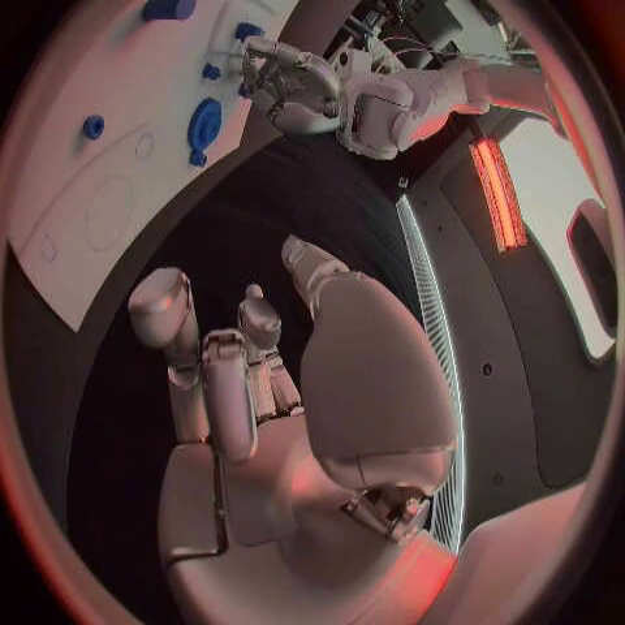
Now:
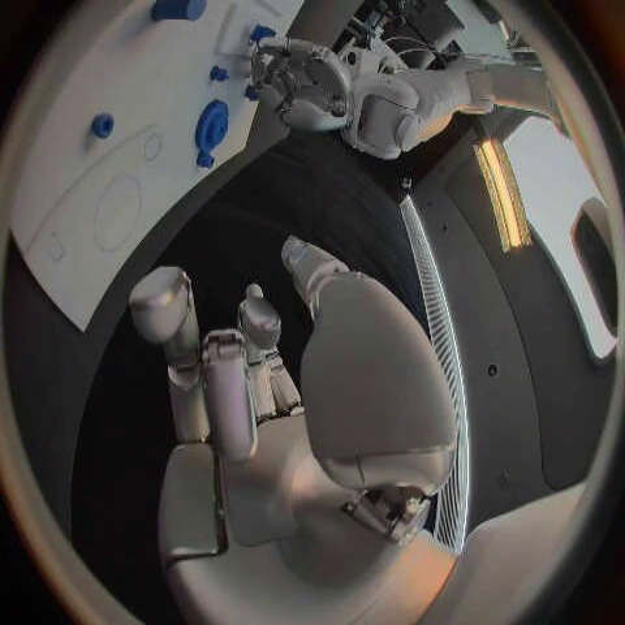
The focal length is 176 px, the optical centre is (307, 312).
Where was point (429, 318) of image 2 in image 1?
[424, 317]
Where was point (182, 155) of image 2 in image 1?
[175, 154]
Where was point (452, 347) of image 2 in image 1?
[446, 344]
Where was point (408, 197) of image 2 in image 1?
[404, 197]
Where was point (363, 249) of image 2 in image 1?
[359, 248]
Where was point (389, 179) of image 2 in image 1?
[386, 178]
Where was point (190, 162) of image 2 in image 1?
[183, 160]
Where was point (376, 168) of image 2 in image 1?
[373, 168]
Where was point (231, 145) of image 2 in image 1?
[224, 143]
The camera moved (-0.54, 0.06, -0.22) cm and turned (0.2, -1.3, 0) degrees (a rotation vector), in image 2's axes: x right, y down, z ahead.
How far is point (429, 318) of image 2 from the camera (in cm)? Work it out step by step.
In image 1: (424, 317)
Lens distortion: too large to triangulate
Depth by eye ~ 152.0 cm
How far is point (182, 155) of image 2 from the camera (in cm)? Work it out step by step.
In image 1: (175, 154)
Lens distortion: too large to triangulate
Depth by eye ~ 15.5 cm
